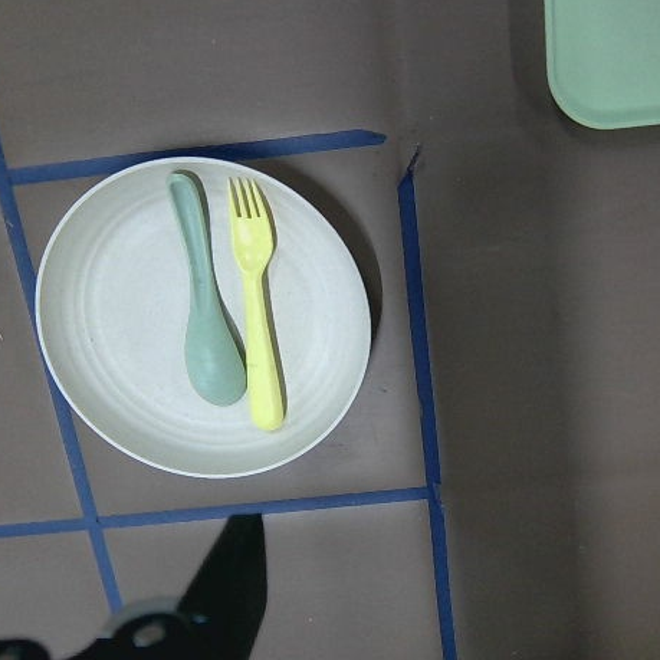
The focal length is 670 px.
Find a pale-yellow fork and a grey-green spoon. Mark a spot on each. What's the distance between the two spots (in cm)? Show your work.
Pale-yellow fork: pixel (258, 308), depth: about 41.6 cm
Grey-green spoon: pixel (206, 308), depth: about 41.8 cm
Gap in the image plane: about 3.3 cm
Depth gap = 41.8 - 41.6 = 0.2 cm
Straight-line distance = sqrt(gap in the image plane^2 + depth gap^2) = sqrt(3.3^2 + 0.2^2) = 3.3 cm
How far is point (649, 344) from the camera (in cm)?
43.4
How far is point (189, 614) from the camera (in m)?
0.10
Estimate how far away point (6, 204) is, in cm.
40.8
